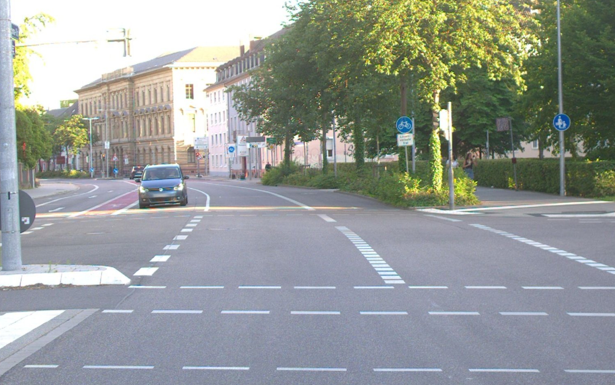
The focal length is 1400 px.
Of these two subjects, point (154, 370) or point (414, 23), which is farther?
point (414, 23)

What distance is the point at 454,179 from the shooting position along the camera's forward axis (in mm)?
46129

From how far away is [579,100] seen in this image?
5132cm

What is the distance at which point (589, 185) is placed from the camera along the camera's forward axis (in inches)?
1940

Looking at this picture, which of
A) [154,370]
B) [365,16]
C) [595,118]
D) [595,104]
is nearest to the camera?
[154,370]

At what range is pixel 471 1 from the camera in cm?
4673

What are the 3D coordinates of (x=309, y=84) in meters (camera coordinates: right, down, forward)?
(0.12, -5.49, 72.13)

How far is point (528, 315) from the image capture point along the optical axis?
14.2 m

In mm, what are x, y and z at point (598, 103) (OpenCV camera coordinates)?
(10211, -3083, 49176)

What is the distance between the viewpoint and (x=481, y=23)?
142 ft

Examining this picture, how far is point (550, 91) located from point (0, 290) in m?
40.7

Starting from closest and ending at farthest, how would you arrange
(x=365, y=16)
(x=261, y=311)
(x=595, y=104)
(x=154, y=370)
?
(x=154, y=370)
(x=261, y=311)
(x=365, y=16)
(x=595, y=104)

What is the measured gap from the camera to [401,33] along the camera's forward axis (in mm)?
43297

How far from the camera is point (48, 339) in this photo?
1196 centimetres

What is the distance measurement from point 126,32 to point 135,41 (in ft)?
1.23

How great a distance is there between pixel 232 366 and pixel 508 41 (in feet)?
123

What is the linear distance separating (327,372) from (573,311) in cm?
522

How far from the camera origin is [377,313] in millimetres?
14254

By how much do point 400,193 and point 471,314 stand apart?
1524 inches

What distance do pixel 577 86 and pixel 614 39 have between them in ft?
23.6

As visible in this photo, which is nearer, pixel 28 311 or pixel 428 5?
pixel 28 311

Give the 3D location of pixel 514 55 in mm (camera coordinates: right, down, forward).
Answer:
(7756, -5107, 52581)
